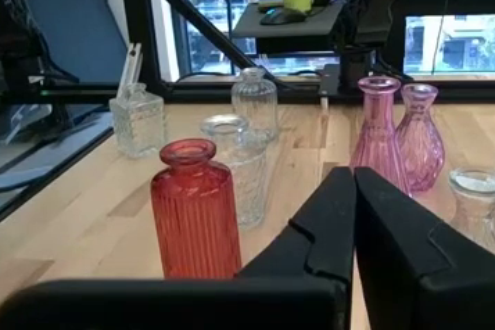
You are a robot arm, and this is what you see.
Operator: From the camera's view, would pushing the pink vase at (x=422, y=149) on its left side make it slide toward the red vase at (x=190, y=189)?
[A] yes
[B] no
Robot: [B] no
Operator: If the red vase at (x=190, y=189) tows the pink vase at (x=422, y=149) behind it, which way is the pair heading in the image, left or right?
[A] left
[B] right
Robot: [A] left
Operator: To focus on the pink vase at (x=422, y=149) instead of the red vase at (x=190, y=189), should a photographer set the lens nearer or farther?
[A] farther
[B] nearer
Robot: [A] farther
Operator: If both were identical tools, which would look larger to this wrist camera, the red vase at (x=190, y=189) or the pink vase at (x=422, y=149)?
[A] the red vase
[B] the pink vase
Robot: [A] the red vase
